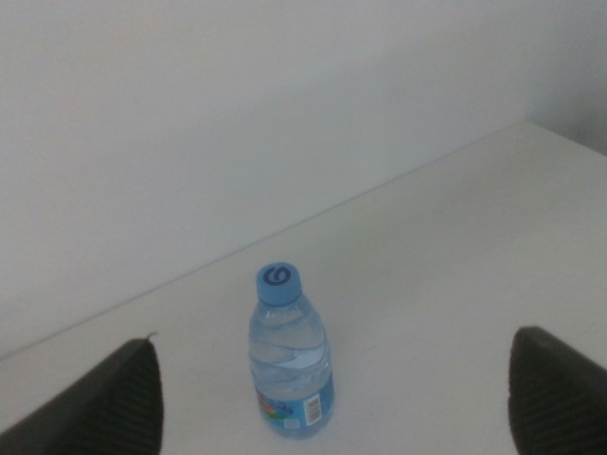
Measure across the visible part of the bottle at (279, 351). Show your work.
Physical size ≈ 6.1 cm
Edge pixels: (249, 355), (328, 346)
Size in the image = √((328 − 249)² + (355 − 346)²) = 80 px
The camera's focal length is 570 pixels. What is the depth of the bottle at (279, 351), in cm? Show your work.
Distance from the camera = focal length × physical size ÷ size in the image = 570 × 6.1 ÷ 80 = 43.5 cm
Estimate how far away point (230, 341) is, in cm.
59.5
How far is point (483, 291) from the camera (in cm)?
61.5
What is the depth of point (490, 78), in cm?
77.5
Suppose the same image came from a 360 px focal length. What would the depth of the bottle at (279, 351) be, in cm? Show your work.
Distance from the camera = focal length × physical size ÷ size in the image = 360 × 6.1 ÷ 80 = 27.4 cm
